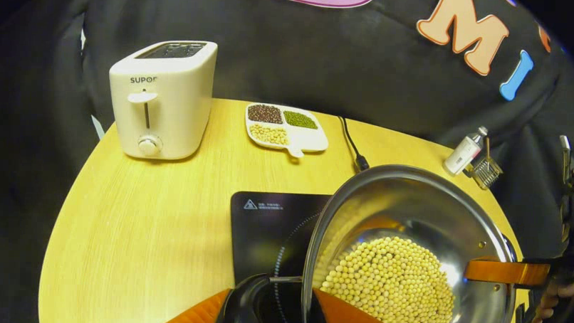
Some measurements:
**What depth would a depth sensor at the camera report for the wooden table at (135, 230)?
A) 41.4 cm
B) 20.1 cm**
B)

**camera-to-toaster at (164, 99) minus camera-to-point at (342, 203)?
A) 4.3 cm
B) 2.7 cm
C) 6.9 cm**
C)

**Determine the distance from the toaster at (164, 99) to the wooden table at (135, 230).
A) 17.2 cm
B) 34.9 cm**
A)

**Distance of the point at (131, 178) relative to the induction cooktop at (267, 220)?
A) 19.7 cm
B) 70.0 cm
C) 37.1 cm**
A)

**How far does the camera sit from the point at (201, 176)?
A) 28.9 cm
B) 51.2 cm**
A)

